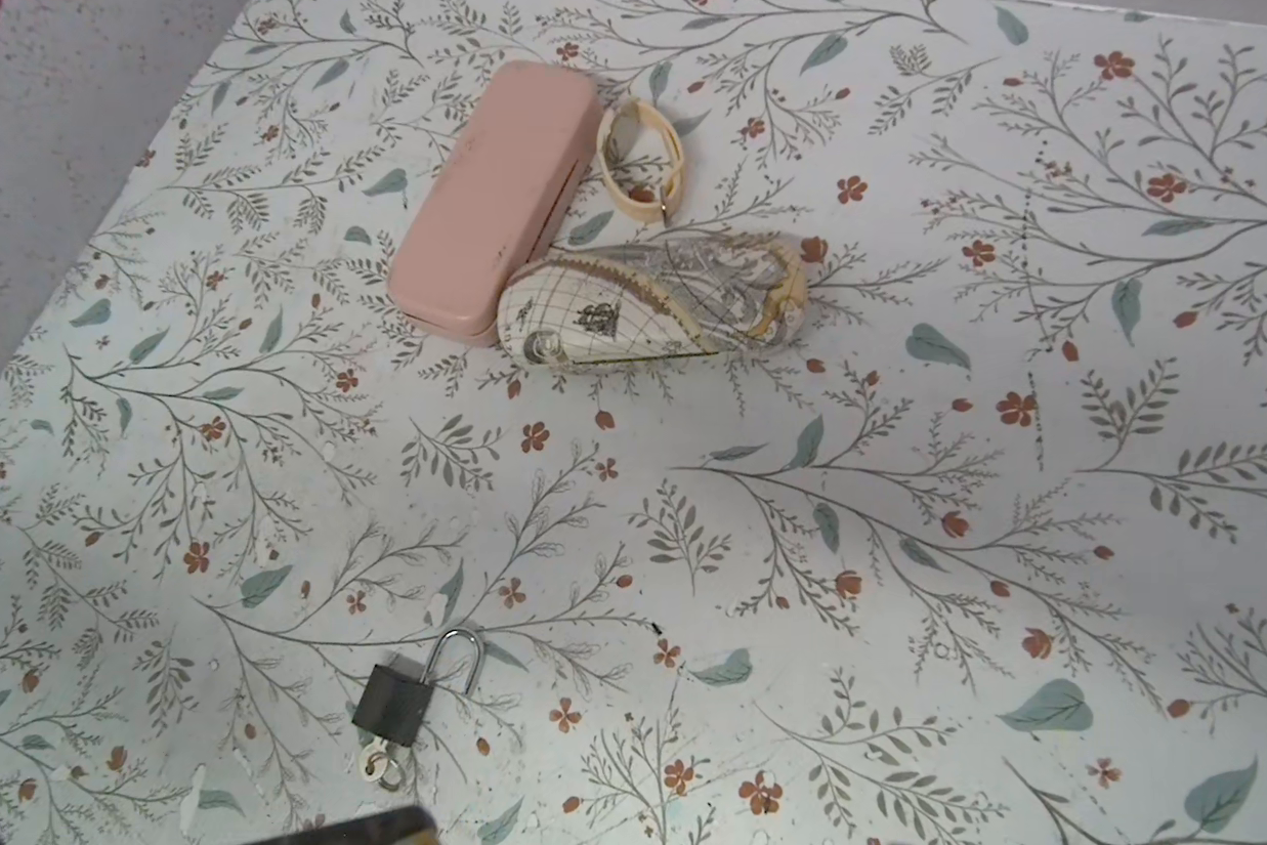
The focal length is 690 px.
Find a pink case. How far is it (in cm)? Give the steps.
Location: (492, 215)
Endpoints: (428, 329), (571, 69)
Span in the image = √((571 - 428)² + (329 - 69)²) = 297 px
Physical span ≈ 16.9 cm
Distance = focal length · physical span / span in the image = 690 · 16.9 / 297 = 39.3 cm
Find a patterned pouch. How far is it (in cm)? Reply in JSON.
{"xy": [656, 301], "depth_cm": 33.4}
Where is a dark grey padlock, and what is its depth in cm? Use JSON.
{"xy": [393, 701], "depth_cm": 33.1}
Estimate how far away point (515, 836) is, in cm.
31.0
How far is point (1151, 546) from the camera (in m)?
0.29
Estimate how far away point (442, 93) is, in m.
0.47
